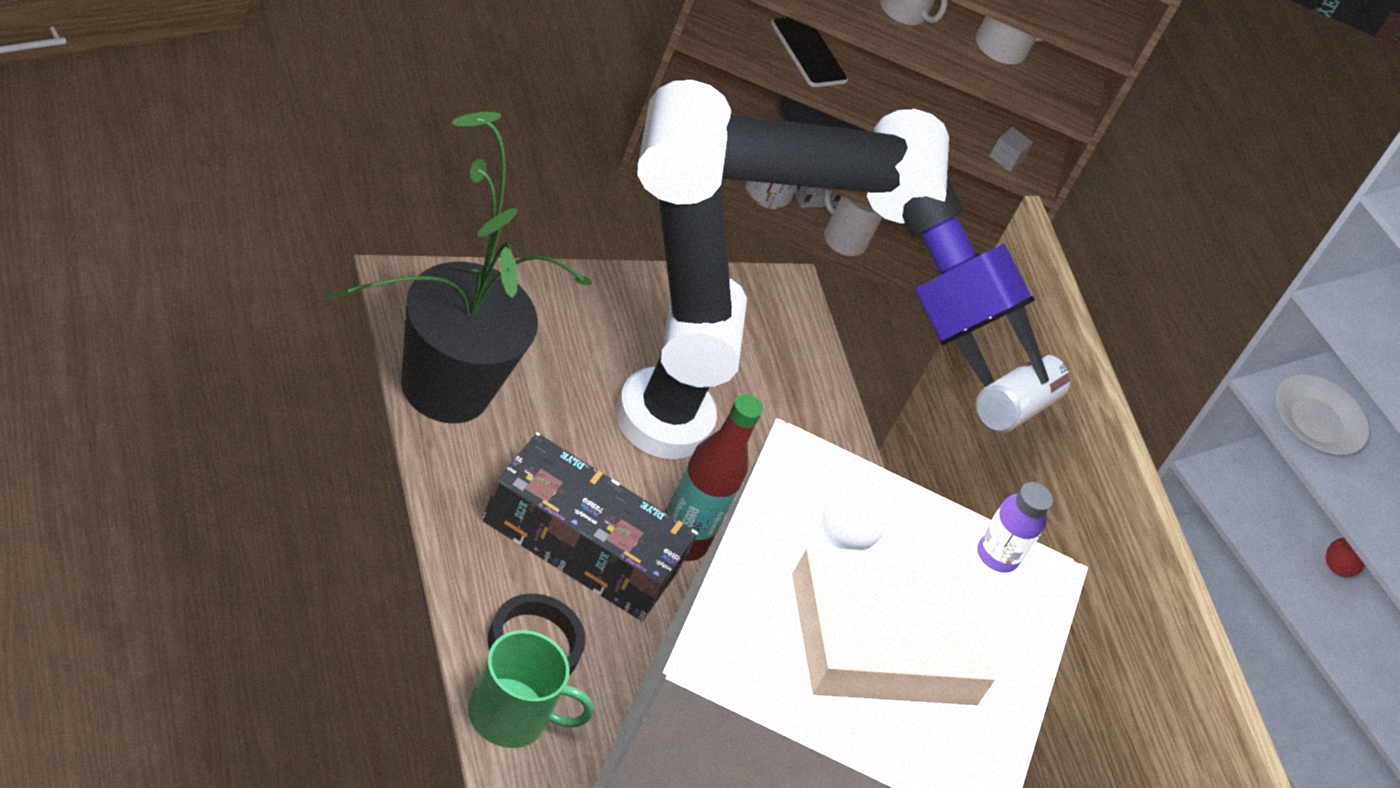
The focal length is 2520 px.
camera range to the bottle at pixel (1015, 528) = 2.2 m
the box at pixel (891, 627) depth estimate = 2.1 m
